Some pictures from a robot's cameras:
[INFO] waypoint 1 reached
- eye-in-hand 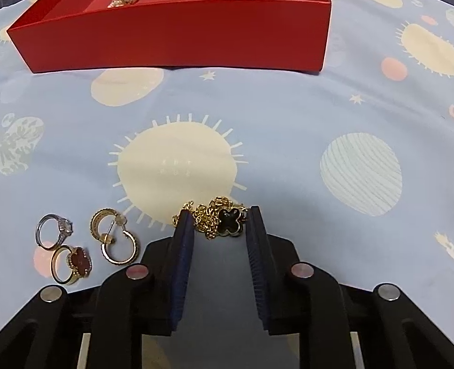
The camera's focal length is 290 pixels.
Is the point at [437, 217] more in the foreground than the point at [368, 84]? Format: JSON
{"answer": true}
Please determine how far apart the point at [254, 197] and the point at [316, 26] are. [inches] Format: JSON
{"answer_in": 3.8}
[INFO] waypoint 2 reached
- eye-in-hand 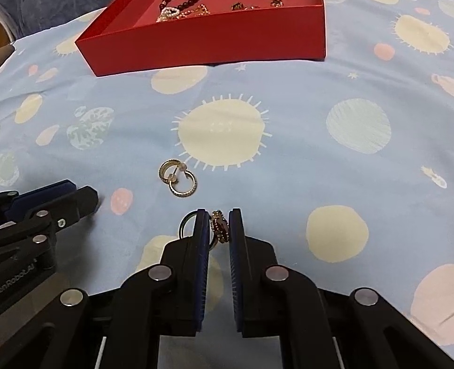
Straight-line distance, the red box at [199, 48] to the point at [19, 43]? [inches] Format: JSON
{"answer_in": 19.6}
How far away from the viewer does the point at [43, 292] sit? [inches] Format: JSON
{"answer_in": 6.3}
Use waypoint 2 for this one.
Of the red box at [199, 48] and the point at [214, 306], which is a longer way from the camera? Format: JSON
{"answer": "red box at [199, 48]"}
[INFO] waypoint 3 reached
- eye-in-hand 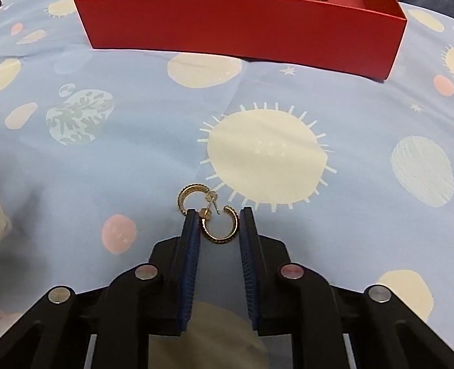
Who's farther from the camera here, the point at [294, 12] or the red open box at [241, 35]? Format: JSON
{"answer": "red open box at [241, 35]"}
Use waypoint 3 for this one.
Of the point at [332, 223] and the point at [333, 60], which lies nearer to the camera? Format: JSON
{"answer": "point at [332, 223]"}
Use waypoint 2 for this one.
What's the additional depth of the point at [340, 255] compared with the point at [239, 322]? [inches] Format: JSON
{"answer_in": 2.7}
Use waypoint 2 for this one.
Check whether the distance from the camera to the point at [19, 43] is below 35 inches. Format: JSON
{"answer": true}
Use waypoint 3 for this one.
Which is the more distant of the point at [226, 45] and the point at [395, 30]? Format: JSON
{"answer": "point at [226, 45]"}
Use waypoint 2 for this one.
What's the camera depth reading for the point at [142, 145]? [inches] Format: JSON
{"answer_in": 8.2}
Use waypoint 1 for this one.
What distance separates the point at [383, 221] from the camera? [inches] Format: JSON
{"answer_in": 4.9}
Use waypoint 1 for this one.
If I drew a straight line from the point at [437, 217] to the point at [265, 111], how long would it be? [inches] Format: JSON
{"answer_in": 4.4}
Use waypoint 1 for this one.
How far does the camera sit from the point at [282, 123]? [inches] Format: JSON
{"answer_in": 6.0}
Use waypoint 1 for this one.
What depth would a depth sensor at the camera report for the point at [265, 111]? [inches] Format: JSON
{"answer_in": 6.1}
